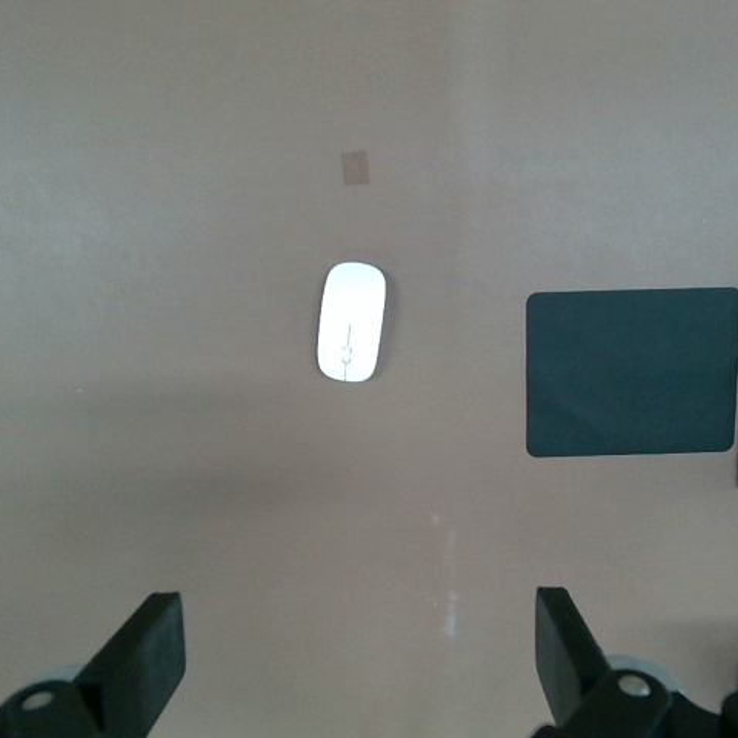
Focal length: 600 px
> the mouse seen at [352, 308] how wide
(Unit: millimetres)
60 mm.
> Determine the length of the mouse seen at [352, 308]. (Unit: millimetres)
111 mm.
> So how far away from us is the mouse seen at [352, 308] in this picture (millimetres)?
565 mm.
